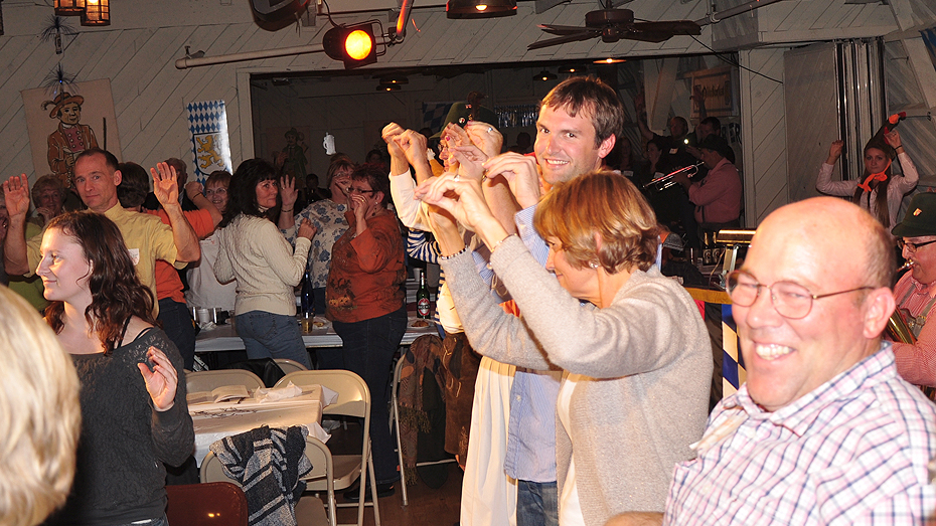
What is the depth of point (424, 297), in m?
5.80
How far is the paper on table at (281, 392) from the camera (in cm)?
432.0
